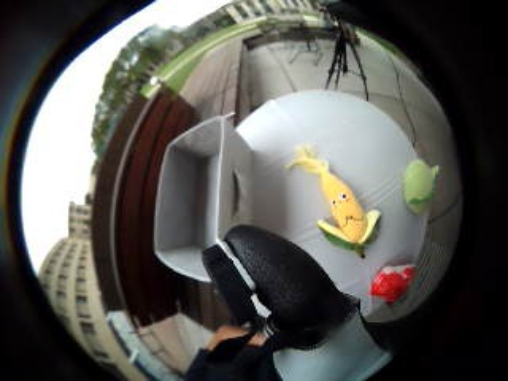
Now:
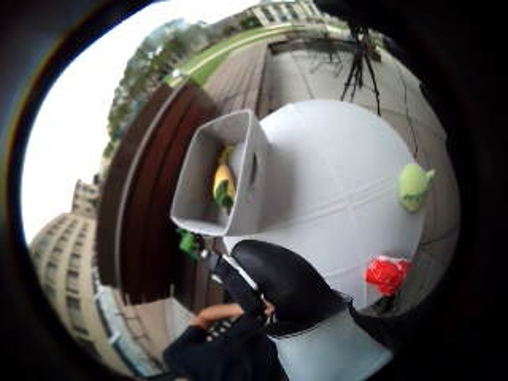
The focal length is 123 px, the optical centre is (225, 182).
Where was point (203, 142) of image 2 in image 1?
[176, 158]
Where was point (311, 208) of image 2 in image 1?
[309, 225]
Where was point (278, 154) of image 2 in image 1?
[265, 162]
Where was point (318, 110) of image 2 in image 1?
[304, 104]
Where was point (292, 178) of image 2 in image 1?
[283, 190]
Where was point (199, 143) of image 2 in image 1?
[171, 161]
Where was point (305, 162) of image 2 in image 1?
[296, 170]
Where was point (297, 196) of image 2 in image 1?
[290, 210]
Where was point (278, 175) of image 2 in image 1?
[266, 188]
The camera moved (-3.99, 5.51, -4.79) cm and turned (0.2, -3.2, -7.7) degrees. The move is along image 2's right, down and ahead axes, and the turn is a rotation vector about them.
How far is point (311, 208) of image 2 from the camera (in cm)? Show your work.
Same point in image 1: (309, 225)
Lens distortion: too large to triangulate
Estimated depth ≈ 29.0 cm
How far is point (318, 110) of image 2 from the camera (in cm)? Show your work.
Same point in image 1: (304, 104)
Lens distortion: too large to triangulate
Estimated depth ≈ 34.9 cm
